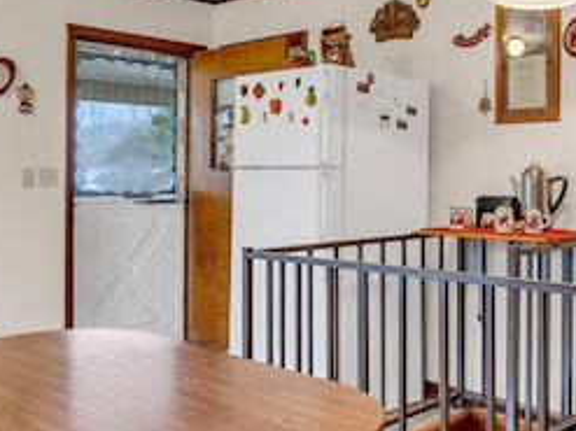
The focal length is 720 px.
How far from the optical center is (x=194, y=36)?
4947 millimetres

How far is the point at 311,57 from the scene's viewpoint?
3.69 metres

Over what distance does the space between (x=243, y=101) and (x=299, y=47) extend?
81cm

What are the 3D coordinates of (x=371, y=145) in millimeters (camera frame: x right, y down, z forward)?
(423, -353, 3511)

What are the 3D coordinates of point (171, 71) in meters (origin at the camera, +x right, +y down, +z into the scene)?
(-0.82, -1.04, 5.10)

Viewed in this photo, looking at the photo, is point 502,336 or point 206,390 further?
point 502,336

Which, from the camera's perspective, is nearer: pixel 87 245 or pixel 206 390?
pixel 206 390

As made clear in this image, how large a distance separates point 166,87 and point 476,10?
2396 millimetres

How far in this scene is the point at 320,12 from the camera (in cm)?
434

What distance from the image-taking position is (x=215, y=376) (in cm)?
154

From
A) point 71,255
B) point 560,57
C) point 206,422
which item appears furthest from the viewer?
point 71,255

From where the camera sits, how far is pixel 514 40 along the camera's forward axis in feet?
11.1

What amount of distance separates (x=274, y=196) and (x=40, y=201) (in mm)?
1461

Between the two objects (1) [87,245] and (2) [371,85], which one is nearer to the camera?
(2) [371,85]

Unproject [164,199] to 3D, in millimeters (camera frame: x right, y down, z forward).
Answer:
(-843, -127, 5046)

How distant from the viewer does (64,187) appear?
170 inches

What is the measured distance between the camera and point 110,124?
16.0 feet

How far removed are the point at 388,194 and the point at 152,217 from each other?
1982mm

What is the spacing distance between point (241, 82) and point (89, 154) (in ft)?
4.64

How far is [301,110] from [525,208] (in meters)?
1.16

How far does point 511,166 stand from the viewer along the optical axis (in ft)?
11.3

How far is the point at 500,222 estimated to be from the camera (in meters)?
3.17

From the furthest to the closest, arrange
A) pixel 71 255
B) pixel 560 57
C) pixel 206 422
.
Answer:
pixel 71 255, pixel 560 57, pixel 206 422
